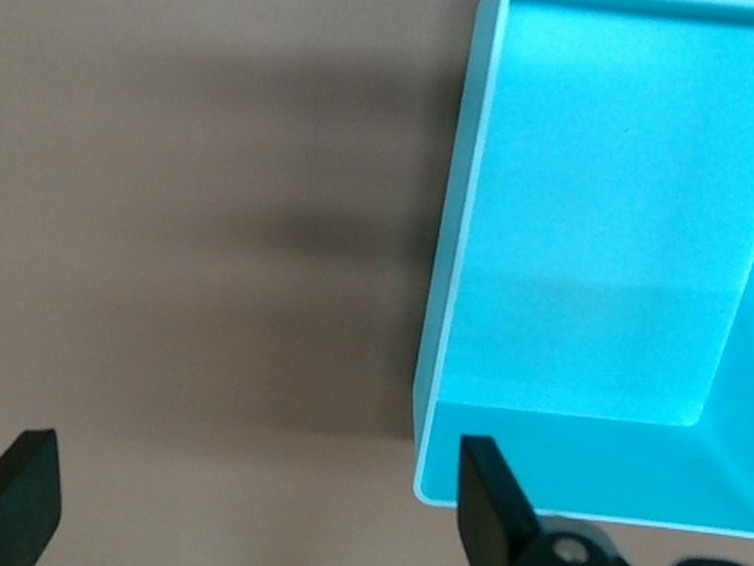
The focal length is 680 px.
[INFO] the blue box at pixel <623, 220> forward separation from the gripper tips along the approach axis: 31.0 centimetres.
